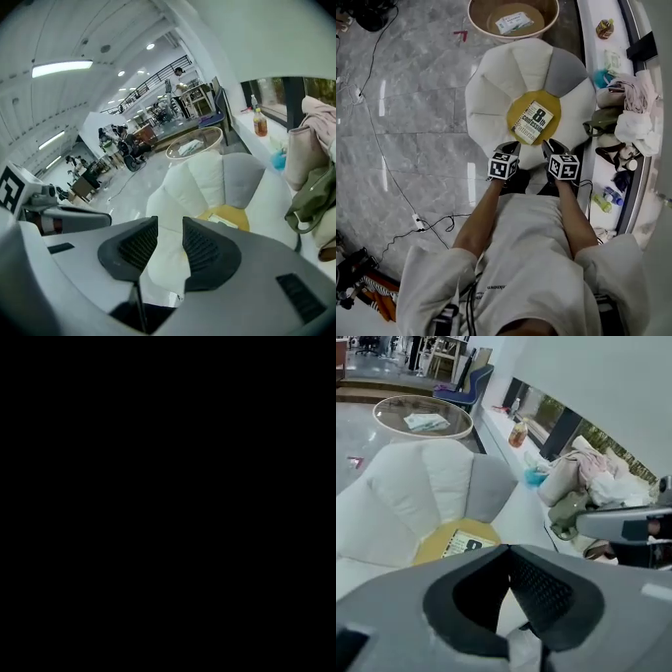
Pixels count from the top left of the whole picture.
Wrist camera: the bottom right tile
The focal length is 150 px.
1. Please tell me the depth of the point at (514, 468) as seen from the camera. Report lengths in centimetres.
90 cm
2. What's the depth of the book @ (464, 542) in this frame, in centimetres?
56 cm
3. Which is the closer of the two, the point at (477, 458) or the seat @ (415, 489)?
the seat @ (415, 489)
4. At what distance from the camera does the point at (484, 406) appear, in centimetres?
131 cm
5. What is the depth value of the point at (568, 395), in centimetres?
70 cm
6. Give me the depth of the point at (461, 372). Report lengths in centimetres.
170 cm
